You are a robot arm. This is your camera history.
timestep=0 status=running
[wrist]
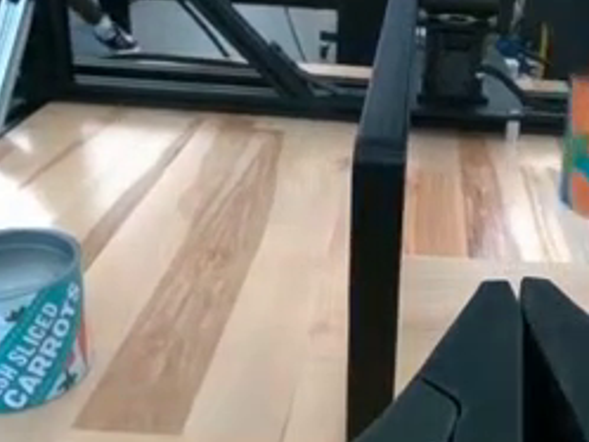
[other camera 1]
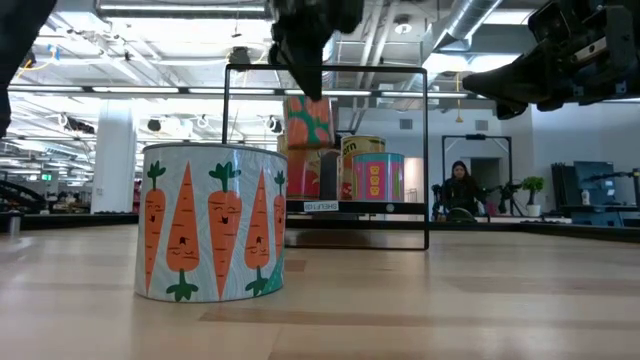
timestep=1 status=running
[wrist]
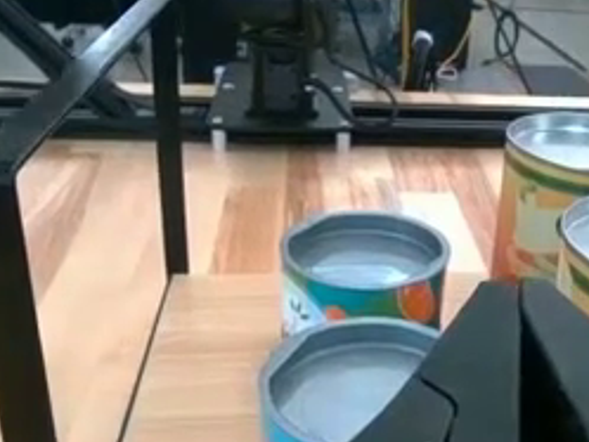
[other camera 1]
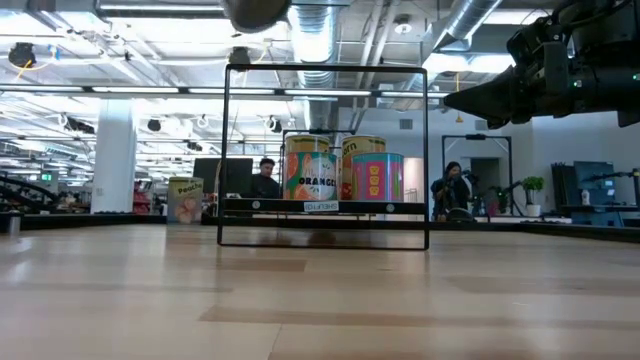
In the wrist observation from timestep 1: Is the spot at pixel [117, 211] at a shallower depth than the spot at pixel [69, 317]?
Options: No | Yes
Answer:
No
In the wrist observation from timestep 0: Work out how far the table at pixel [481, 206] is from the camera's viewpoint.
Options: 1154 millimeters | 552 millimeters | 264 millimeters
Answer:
552 millimeters
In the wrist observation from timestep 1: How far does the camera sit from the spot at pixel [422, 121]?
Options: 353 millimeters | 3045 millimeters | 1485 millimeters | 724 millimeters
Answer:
724 millimeters
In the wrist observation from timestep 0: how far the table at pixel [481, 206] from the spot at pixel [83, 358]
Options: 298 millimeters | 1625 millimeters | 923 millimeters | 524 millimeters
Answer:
298 millimeters
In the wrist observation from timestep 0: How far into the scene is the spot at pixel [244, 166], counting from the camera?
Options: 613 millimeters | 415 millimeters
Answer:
613 millimeters
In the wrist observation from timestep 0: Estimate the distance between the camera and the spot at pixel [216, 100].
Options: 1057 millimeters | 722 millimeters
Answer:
722 millimeters
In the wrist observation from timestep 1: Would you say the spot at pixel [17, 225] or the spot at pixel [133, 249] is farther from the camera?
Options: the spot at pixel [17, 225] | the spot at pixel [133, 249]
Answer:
the spot at pixel [133, 249]
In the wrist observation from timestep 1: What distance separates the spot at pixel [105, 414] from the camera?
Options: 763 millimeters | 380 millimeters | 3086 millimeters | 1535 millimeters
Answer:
380 millimeters
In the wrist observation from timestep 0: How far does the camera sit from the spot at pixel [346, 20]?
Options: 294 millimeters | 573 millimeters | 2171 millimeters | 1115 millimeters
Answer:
1115 millimeters
